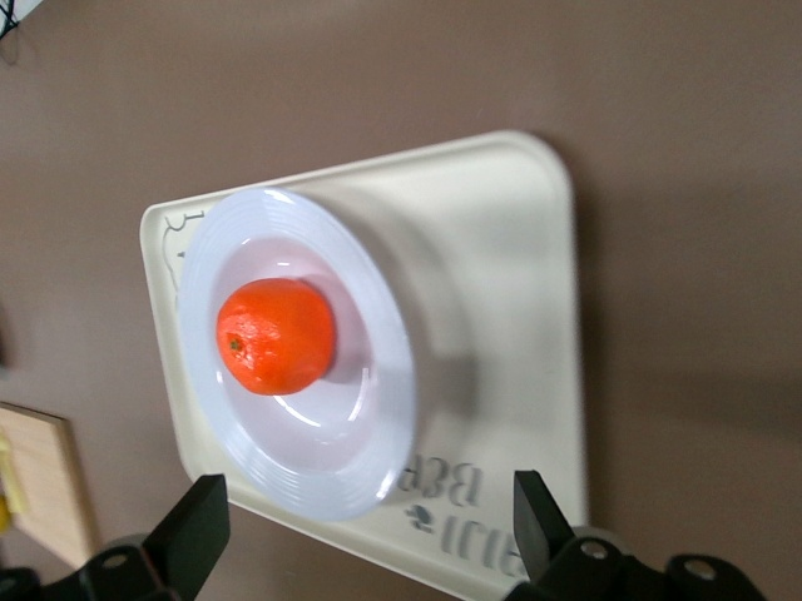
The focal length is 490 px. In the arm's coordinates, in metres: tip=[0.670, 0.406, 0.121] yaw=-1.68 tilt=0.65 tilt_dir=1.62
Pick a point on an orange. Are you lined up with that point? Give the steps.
Orange: at (276, 336)
Where the gripper would land if it went straight down: (514, 375)
Error right in the picture ≈ -0.125 m
Error up in the picture ≈ 0.015 m
Picture right, in the arm's axes = (cos(yaw), sin(yaw)) = (cos(-1.68), sin(-1.68)) = (-0.109, -0.994)
Picture up, in the arm's axes = (-sin(yaw), cos(yaw)) = (0.994, -0.109)
Move = error right · picture right + error up · picture up = -0.125 · (-0.109, -0.994) + 0.015 · (0.994, -0.109) = (0.029, 0.123) m
Target = tip + move = (0.670, 0.406) + (0.029, 0.123) = (0.699, 0.529) m
Length of the move = √(0.029² + 0.123²) = 0.126 m
Lined up (within 0.02 m)? 0.126 ≥ 0.02, so no
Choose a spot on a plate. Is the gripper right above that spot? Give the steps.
Plate: at (376, 413)
Where the gripper would land if it went straight down: (514, 375)
Error right in the picture ≈ -0.089 m
Error up in the picture ≈ -0.042 m
Picture right, in the arm's axes = (cos(yaw), sin(yaw)) = (cos(-1.68), sin(-1.68)) = (-0.109, -0.994)
Picture up, in the arm's axes = (-sin(yaw), cos(yaw)) = (0.994, -0.109)
Move = error right · picture right + error up · picture up = -0.089 · (-0.109, -0.994) + (-0.042) · (0.994, -0.109) = (-0.032, 0.093) m
Target = tip + move = (0.670, 0.406) + (-0.032, 0.093) = (0.638, 0.499) m
Length of the move = √((-0.032)² + 0.093²) = 0.098 m
Lined up (within 0.02 m)? 0.098 ≥ 0.02, so no
